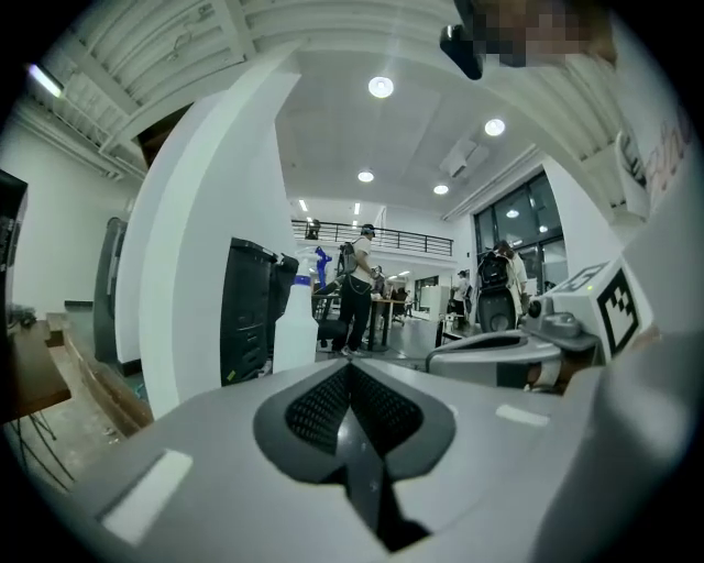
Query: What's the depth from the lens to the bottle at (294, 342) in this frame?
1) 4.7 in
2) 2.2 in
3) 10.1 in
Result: 3
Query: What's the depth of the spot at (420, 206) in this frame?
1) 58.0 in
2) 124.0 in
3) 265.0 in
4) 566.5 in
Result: 3
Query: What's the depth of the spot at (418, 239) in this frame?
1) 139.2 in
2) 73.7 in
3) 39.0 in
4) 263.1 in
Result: 4
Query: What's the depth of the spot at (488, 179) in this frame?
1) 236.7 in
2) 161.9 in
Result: 2
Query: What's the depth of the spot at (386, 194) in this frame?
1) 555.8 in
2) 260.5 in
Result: 2
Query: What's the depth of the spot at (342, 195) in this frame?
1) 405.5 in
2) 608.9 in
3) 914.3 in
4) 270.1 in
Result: 4
